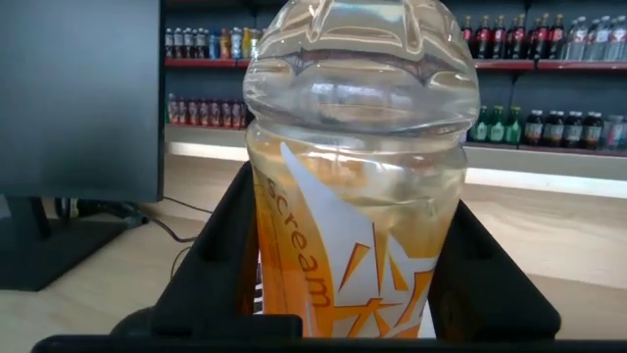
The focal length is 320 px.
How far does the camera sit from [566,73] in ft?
4.735

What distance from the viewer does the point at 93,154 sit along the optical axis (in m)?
0.428

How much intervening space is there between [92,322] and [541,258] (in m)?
0.577

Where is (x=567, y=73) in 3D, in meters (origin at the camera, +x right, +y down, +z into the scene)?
(1.140, -0.469, 1.442)

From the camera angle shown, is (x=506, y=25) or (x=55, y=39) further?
(x=506, y=25)

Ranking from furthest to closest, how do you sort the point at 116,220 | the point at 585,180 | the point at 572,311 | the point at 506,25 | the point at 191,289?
the point at 506,25, the point at 116,220, the point at 572,311, the point at 585,180, the point at 191,289

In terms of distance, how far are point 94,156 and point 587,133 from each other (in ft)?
5.699

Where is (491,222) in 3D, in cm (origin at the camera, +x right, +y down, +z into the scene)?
(25.3, 6.3, 45.8)

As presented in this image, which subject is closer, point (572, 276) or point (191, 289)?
point (191, 289)

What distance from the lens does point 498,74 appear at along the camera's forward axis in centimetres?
149.2

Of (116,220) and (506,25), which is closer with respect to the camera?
(116,220)

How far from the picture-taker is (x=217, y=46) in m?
1.627

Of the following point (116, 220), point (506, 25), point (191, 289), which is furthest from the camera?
point (506, 25)

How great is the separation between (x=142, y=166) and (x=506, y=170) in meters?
0.444

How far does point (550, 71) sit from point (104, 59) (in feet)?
5.617

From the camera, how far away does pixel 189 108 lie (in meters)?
1.654

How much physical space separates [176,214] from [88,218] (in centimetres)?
16.3

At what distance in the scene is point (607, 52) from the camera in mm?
1342

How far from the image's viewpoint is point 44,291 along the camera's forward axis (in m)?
0.415

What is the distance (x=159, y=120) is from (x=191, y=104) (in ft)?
4.376

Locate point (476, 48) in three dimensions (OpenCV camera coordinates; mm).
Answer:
(737, -582, 1451)

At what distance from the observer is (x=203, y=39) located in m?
1.622

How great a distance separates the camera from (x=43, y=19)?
16.66 inches
